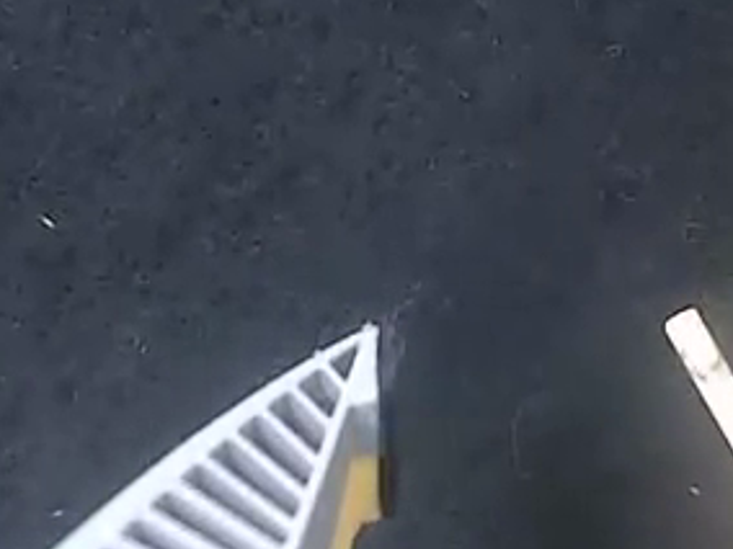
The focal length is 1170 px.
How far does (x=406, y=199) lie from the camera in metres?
0.184

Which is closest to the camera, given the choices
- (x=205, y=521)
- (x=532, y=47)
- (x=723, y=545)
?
(x=205, y=521)

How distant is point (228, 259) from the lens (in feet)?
0.596

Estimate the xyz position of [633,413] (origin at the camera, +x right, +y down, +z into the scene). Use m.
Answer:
(0.040, 0.021, 0.173)

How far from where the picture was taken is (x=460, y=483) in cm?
17.1

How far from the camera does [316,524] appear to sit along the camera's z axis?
11.0cm

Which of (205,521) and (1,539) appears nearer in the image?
(205,521)

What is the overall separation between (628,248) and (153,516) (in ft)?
0.318

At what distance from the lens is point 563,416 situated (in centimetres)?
17.3

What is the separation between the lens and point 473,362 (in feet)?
0.578

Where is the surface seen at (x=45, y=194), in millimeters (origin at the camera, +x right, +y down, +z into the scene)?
(-48, -12, 185)

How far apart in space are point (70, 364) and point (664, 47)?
10.6 centimetres

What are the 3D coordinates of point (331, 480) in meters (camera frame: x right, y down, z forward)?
(-0.003, 0.020, 0.115)

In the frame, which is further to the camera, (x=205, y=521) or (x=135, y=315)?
(x=135, y=315)

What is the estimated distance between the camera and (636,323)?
0.581 ft

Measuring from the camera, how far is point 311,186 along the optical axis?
185mm

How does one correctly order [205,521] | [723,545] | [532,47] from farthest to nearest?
[532,47], [723,545], [205,521]

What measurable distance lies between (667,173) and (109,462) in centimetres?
9.4

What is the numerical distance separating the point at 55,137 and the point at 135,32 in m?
0.021

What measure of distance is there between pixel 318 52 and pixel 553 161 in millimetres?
42

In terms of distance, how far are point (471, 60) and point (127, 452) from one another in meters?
0.080

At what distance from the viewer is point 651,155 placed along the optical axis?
18.6 centimetres
